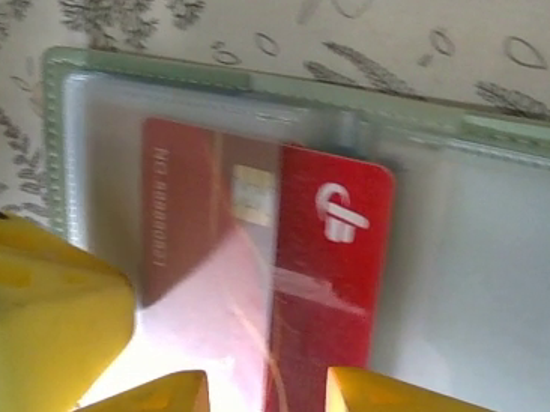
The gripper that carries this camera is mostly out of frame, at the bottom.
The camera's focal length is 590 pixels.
1. Which way must you shift to be aligned with the red credit cards: left or right?
(A) left
(B) right
B
2. Along the approach axis, how far is the red credit cards ahead of the jaws?
(A) 33 millimetres
(B) 58 millimetres
(C) 18 millimetres
C
3. What vertical offset, in the gripper frame, lies between the red credit cards and the gripper's approach axis? A rough figure will do.
up by 3 millimetres
